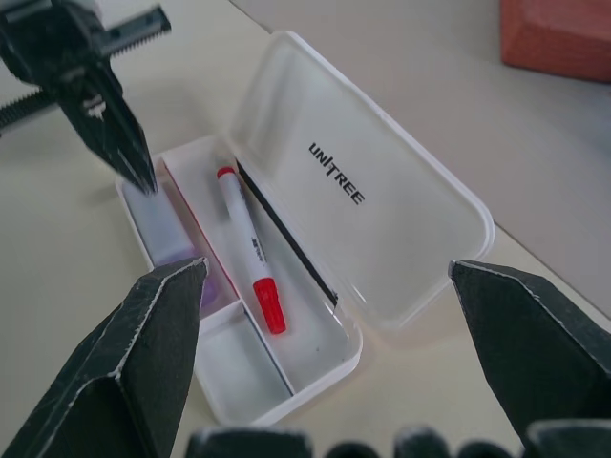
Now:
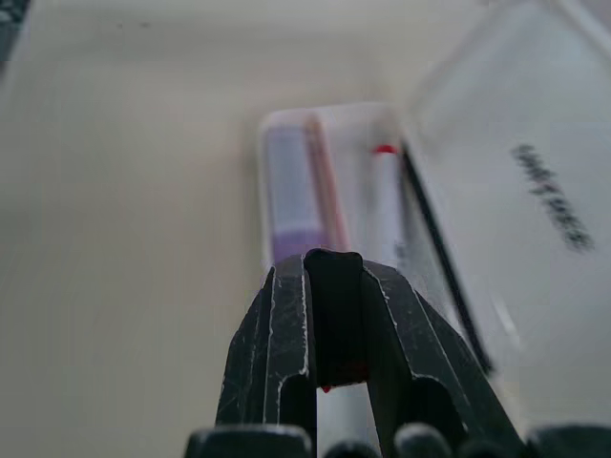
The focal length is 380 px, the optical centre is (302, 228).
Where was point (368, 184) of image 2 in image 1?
[220, 202]
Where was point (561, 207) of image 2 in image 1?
[343, 179]
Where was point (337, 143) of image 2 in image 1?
[187, 177]
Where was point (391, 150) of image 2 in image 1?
[230, 170]
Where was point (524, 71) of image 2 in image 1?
[297, 93]
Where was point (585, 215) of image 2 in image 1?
[356, 180]
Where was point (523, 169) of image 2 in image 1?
[317, 160]
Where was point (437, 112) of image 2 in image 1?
[254, 133]
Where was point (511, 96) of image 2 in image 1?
[295, 112]
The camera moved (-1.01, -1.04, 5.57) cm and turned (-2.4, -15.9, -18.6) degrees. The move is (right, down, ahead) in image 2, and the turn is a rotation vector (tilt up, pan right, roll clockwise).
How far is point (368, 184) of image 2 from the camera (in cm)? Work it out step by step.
Match in image 1: (220, 202)
Lens distortion: small
With the camera's turn undone = (220, 202) rotated by (2.4, 15.9, 18.6) degrees = (340, 179)
Parallax in x = 340 - 368 = -28 px
Pixels from centre = 340 - 302 = 38 px
Depth = (focal length * move right - pixels from centre * move ahead) / parallax = (380 * (-1.01) - 38 * 5.57) / (-28) = (-383.8 - 211.66) / (-28) = -595.46 / (-28) = 21.3 cm
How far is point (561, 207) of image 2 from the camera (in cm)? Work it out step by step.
Match in image 1: (343, 179)
Lens distortion: small
With the camera's turn undone = (343, 179) rotated by (2.4, 15.9, 18.6) degrees = (473, 193)
Parallax in x = 473 - 561 = -88 px
Pixels from centre = 473 - 302 = 171 px
Depth = (focal length * move right - pixels from centre * move ahead) / parallax = (380 * (-1.01) - 171 * 5.57) / (-88) = (-383.8 - 952.47) / (-88) = -1336.27 / (-88) = 15.2 cm
